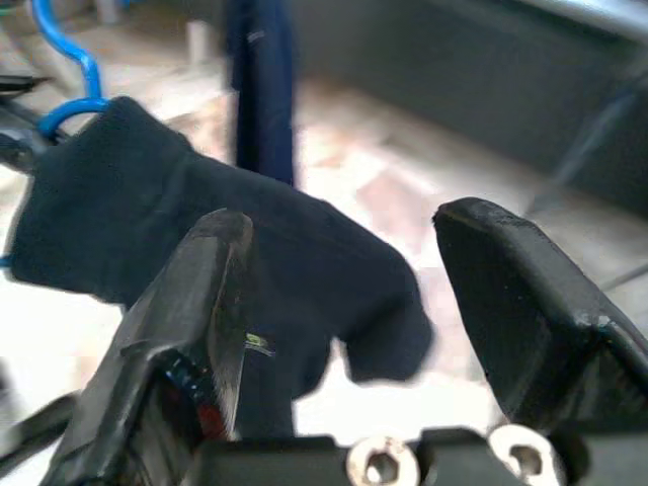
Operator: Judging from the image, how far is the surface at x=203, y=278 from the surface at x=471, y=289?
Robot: 51 mm.
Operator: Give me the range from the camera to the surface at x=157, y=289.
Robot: 65 mm.
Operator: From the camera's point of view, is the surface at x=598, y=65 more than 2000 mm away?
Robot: No.
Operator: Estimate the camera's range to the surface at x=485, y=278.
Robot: 75 mm.
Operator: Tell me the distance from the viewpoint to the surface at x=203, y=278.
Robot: 65 mm.
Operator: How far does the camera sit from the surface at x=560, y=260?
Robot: 67 mm.
